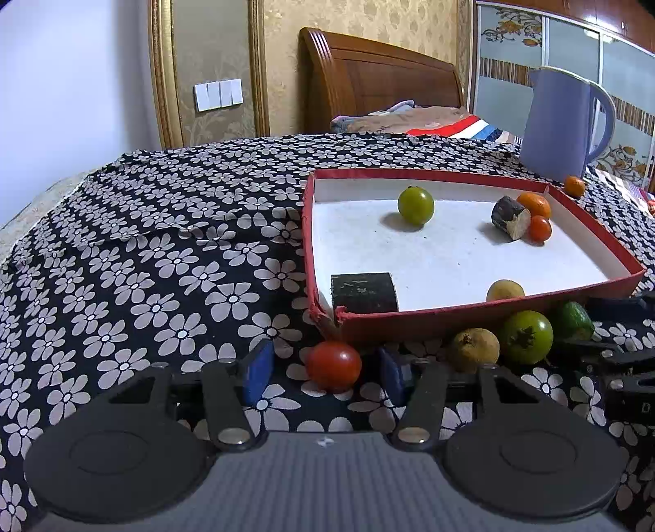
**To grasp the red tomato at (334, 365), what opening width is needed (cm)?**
2.8

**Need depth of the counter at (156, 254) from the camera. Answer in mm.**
248

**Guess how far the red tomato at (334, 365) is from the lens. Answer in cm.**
14.2

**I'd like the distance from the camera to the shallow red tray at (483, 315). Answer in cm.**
15.2

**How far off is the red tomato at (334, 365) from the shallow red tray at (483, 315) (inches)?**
3.4

